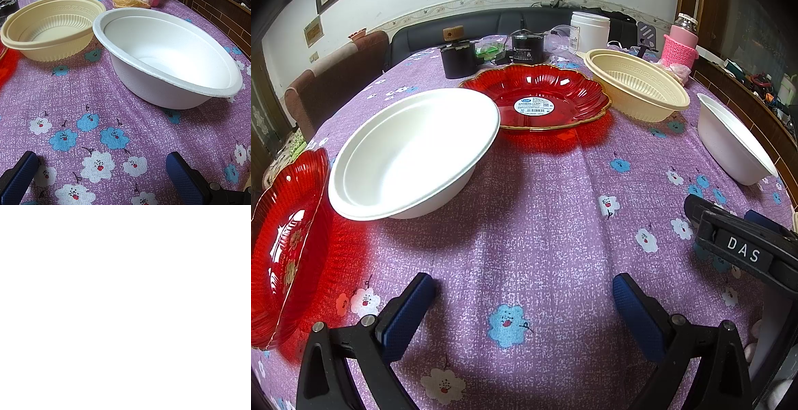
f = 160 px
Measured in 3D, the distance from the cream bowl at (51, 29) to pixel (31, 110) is 16.3 cm.
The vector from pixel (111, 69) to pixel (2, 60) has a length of 13.8 cm.
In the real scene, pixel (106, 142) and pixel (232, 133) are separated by 13.9 cm, point to point.
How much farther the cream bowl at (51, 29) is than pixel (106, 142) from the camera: 9.7 cm.
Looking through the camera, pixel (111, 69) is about 17.6 cm away.
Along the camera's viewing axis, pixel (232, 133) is 14.2 cm out.
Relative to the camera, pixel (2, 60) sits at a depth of 13.9 cm.
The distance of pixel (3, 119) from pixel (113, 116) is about 11.3 cm.
